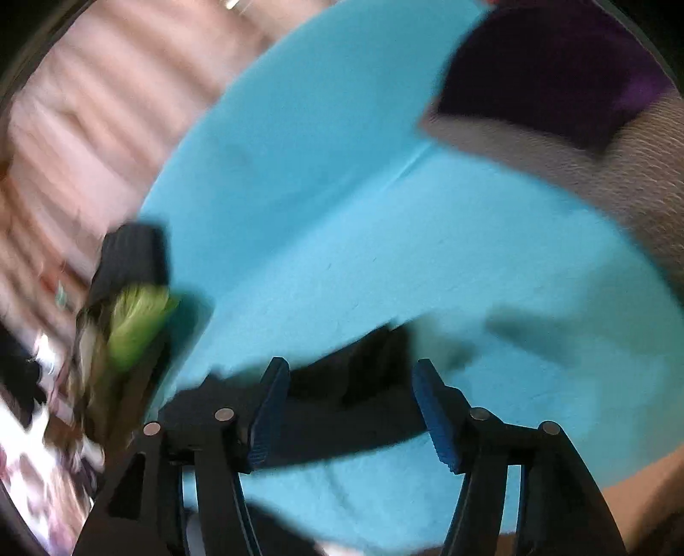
deeper object, the surface at (x=435, y=347) vs the surface at (x=459, y=482):
surface at (x=435, y=347)
deeper object, the surface at (x=246, y=421) vs the surface at (x=161, y=211):
surface at (x=161, y=211)
deeper object, the surface at (x=486, y=326) vs the surface at (x=157, y=121):
surface at (x=157, y=121)
